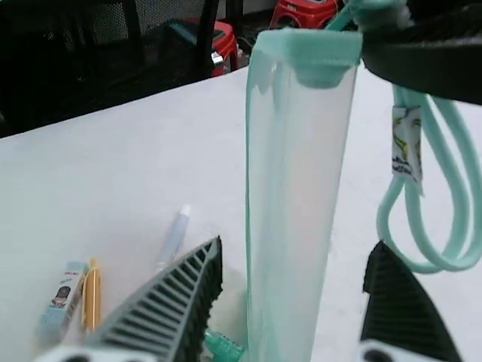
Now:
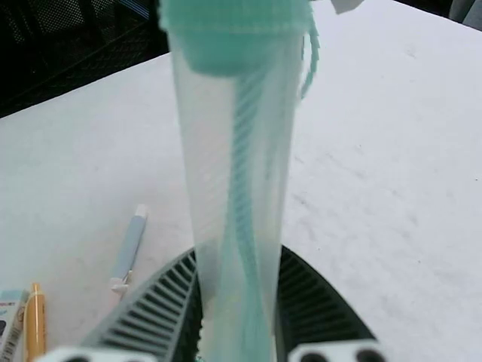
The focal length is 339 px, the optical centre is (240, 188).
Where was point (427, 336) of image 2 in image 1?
hidden
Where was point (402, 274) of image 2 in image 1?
hidden
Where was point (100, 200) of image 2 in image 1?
[151, 198]
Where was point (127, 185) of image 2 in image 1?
[175, 187]
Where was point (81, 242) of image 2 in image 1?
[134, 230]
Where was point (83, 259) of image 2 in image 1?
[134, 245]
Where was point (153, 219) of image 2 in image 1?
[195, 218]
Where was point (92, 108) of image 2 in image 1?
[148, 120]
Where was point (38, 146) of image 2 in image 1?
[100, 147]
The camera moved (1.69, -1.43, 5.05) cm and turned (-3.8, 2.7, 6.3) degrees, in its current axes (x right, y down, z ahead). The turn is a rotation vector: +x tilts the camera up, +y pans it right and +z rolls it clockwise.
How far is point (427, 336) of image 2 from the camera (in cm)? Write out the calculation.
In image 1: hidden, so can't triangulate
Depth by eye ~ 23.4 cm
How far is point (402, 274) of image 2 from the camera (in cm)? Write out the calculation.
In image 1: hidden, so can't triangulate
Depth by eye ~ 26.1 cm
